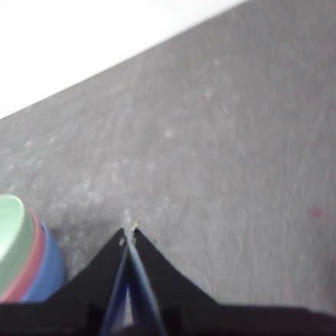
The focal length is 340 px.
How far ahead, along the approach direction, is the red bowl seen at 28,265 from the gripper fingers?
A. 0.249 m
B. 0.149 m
B
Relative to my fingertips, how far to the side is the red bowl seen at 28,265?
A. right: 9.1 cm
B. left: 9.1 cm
B
